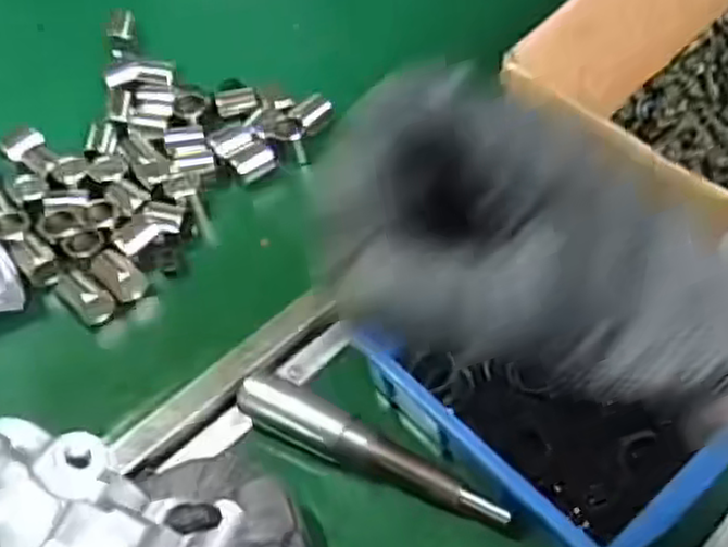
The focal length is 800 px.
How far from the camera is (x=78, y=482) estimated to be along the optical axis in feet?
0.90

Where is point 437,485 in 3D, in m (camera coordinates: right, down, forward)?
(0.042, 0.120, 0.436)

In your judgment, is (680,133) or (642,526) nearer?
(642,526)

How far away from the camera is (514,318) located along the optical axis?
0.657 ft

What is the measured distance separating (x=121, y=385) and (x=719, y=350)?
40.5 centimetres

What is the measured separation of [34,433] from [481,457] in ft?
0.69

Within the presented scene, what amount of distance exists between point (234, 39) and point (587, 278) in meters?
0.79

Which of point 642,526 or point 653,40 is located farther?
point 653,40

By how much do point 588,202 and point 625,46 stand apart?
0.36 meters

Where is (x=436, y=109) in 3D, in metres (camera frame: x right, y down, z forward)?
(0.021, -0.043, 0.221)

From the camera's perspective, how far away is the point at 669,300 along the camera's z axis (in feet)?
0.67

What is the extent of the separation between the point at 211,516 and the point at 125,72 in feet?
1.51

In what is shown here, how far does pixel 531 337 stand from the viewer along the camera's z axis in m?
0.20

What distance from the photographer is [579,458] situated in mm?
410

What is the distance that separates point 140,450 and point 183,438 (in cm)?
2.5

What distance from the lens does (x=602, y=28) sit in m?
0.49

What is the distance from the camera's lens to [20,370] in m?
0.53

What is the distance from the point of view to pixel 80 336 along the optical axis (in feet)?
1.77

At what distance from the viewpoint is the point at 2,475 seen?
0.852 feet

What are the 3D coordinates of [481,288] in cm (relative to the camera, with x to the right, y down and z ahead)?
(3.1, 0.4, 20.1)
